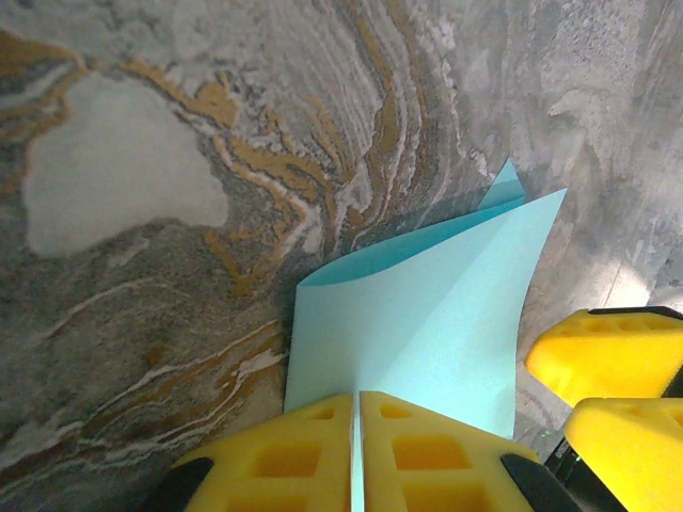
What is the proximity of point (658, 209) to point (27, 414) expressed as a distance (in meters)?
0.387

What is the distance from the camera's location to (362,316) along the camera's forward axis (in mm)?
84

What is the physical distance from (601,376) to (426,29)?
0.511ft

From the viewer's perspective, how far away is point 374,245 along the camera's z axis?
0.259ft

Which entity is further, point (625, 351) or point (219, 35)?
point (625, 351)

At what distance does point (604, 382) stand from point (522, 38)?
139mm

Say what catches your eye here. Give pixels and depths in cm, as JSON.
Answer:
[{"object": "paper", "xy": [427, 320], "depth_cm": 10.3}]

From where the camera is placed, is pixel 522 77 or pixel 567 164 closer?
pixel 522 77

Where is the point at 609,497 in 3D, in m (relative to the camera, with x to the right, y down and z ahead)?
(0.238, 0.218, 0.375)

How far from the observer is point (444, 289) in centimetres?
10.4

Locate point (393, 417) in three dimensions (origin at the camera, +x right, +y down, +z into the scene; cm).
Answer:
(0.9, 3.0, 7.9)

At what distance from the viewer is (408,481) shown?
5.7cm

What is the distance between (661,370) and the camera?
162mm

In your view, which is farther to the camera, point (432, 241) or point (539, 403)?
point (539, 403)

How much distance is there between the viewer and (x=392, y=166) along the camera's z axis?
0.075 meters

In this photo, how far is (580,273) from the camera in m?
0.207

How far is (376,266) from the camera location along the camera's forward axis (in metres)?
0.081

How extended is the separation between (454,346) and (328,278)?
0.062 meters
